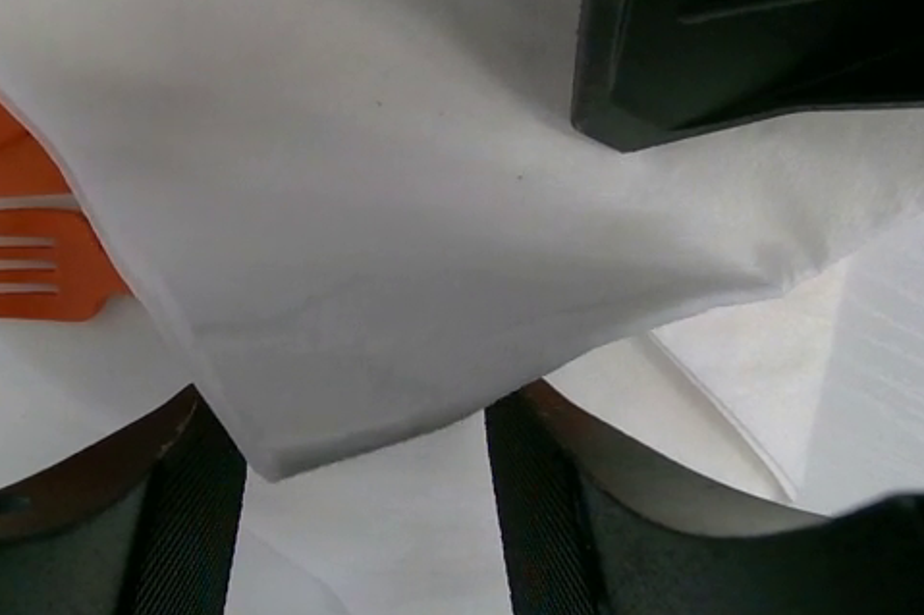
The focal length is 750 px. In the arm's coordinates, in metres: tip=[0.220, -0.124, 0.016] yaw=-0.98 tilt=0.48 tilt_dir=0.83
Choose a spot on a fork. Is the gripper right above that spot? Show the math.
Fork: at (56, 240)
Going straight down, the gripper lands at: (362, 346)
Offset right in the picture: about -0.057 m
Offset up in the picture: about 0.025 m
Picture right, in the arm's axes = (cos(yaw), sin(yaw)) = (cos(-0.98), sin(-0.98)) = (0.557, -0.830)
Picture up, in the arm's axes = (-sin(yaw), cos(yaw)) = (0.830, 0.557)
Move = offset right * picture right + offset up * picture up = -0.057 * (0.557, -0.830) + 0.025 * (0.830, 0.557) = (-0.011, 0.061) m
New position = tip + move = (0.220, -0.124) + (-0.011, 0.061) = (0.209, -0.063) m
Distance to move = sqrt((-0.011)^2 + 0.061^2) = 0.062 m
Lined up (within 0.02 m)? 0.062 >= 0.02, so no
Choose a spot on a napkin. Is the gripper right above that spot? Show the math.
Napkin: at (298, 112)
Going straight down, the gripper lands at: (362, 346)
Offset right in the picture: about -0.007 m
Offset up in the picture: about 0.051 m
Picture right, in the arm's axes = (cos(yaw), sin(yaw)) = (cos(-0.98), sin(-0.98)) = (0.557, -0.830)
Picture up, in the arm's axes = (-sin(yaw), cos(yaw)) = (0.830, 0.557)
Move = offset right * picture right + offset up * picture up = -0.007 * (0.557, -0.830) + 0.051 * (0.830, 0.557) = (0.038, 0.034) m
New position = tip + move = (0.220, -0.124) + (0.038, 0.034) = (0.258, -0.090) m
Distance to move = sqrt(0.038^2 + 0.034^2) = 0.051 m
Lined up (within 0.02 m)? 0.051 >= 0.02, so no
